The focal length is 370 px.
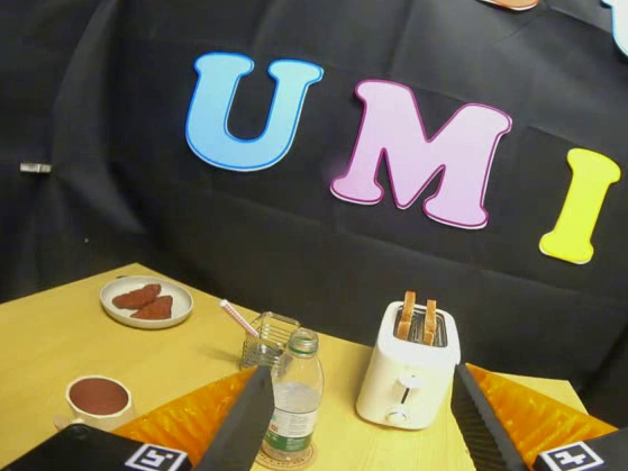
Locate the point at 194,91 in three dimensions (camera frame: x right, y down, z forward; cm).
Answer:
(-30.9, -40.1, 82.1)

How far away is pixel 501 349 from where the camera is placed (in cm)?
77.7

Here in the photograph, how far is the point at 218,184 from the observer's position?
0.850 metres

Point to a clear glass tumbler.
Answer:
(269, 338)

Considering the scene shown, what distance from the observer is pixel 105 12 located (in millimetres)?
830

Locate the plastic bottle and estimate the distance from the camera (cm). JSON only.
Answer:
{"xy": [293, 398], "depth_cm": 34.9}

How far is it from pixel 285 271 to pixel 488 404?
2.491ft

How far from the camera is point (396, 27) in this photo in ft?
2.242

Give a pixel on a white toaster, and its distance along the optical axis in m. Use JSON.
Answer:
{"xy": [409, 367], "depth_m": 0.451}

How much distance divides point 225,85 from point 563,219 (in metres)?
0.865

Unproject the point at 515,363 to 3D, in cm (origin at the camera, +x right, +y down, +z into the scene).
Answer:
(49.3, 38.2, 77.9)

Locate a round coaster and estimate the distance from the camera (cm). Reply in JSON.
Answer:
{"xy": [287, 459], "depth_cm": 37.2}

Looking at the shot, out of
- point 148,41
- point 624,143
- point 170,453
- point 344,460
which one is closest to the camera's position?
point 170,453

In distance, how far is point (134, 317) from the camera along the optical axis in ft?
2.130

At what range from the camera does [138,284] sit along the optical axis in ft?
2.583

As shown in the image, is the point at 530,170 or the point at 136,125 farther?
the point at 136,125

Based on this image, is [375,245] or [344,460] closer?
[344,460]

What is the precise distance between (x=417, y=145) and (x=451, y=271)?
322mm

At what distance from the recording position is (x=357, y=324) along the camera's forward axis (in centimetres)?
83.7

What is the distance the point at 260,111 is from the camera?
79.1 centimetres

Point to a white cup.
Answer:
(98, 398)

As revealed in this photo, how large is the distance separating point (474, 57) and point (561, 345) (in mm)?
833
